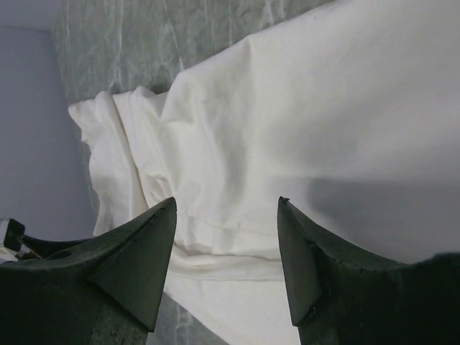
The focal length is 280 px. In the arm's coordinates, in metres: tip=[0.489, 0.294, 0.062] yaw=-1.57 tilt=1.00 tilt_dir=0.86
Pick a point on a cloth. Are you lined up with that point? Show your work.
Cloth: pixel (328, 111)
Where the gripper would land if lowered straight down: (276, 189)
Error right in the image ≈ 0.030 m
Error up in the image ≈ 0.049 m
Image right, in the arm's axes = (cos(yaw), sin(yaw)) = (cos(-1.57), sin(-1.57)) = (0.001, -1.000)
Image up, in the arm's axes = (-sin(yaw), cos(yaw)) = (1.000, 0.001)
Move = error right × image right + error up × image up = 0.030 × (0.001, -1.000) + 0.049 × (1.000, 0.001) = (0.049, -0.030) m
Goal = tip + move = (0.489, 0.294) + (0.049, -0.030) = (0.538, 0.264) m
Distance to move = √(0.049² + (-0.030)²) = 0.057 m
Lined up (within 0.02 m)? 0.057 ≥ 0.02, so no
